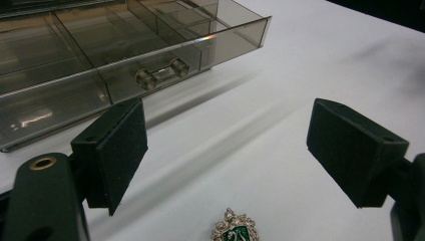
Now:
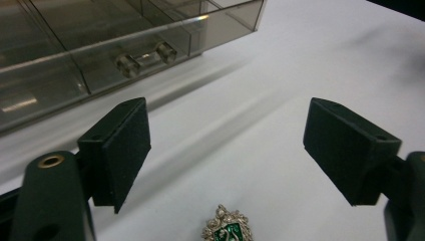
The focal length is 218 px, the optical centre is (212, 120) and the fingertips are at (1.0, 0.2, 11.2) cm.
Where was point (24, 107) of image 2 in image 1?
[55, 116]
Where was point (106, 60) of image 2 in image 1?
[127, 75]
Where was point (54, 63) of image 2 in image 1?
[83, 77]
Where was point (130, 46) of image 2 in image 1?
[147, 62]
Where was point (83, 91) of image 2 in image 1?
[106, 102]
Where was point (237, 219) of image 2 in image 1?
[244, 222]
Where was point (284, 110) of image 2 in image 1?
[290, 121]
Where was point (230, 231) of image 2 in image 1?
[238, 234]
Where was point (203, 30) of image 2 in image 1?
[213, 47]
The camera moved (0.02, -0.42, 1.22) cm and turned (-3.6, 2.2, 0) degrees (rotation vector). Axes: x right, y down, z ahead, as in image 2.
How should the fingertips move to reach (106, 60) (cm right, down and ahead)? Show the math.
Same point in image 1: (127, 75)
Lens distortion: small
Without the rotation = (127, 75) rotated by (3.6, -2.2, 0) degrees = (116, 60)
Disparity in x = 116 - 106 = 10 px
Pixels from centre = 116 - 212 = -96 px
Depth = (focal length * move right - pixels from centre * move ahead) / disparity = (218 * 0.02 - (-96) * 1.22) / 10 = (4.36 - (-117.12)) / 10 = 121.48 / 10 = 12.1 cm
Right of the camera = (x - centre x) * depth / focal length = (106 - 212) * 12.1 / 218 = -5.9 cm
Down from the camera = (y - centre y) * depth / focal length = (60 - 120) * 12.1 / 218 = -3.3 cm
From the fingertips = (right, down, depth) - fingertips = (-5.9, -3.3, 12.1) - (1.0, 0.2, 11.2) = (-6.9, -3.5, 0.9) cm
Between the fingers? no
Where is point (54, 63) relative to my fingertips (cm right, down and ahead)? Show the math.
Same point in image 1: (83, 77)
Lens distortion: small, but the point shifts too little to triangulate reliably
Depth by eye: about 10.1 cm
Right of the camera = (x - centre x) * depth / focal length = (54 - 212) * 10.1 / 218 = -7.3 cm
Down from the camera = (y - centre y) * depth / focal length = (63 - 120) * 10.1 / 218 = -2.6 cm
From the fingertips = (right, down, depth) - fingertips = (-7.3, -2.6, 10.1) - (1.0, 0.2, 11.2) = (-8.3, -2.8, -1.1) cm
Between the fingers? no
